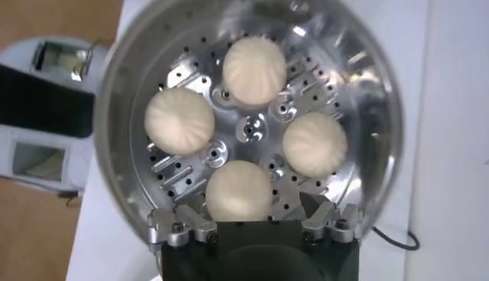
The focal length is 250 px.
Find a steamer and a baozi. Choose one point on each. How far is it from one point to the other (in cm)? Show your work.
Steamer: at (122, 99), depth ≈ 26.3 cm
Baozi: at (254, 70), depth ≈ 26.8 cm
Gap in the image plane ≈ 14.2 cm
Depth gap = 26.8 − 26.3 = 0.5 cm
Total distance = √(gap in the image plane² + depth gap²) = √(14.2² + 0.5²) = 14.2 cm
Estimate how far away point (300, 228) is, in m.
0.160
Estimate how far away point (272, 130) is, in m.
0.308
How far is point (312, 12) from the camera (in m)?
0.271
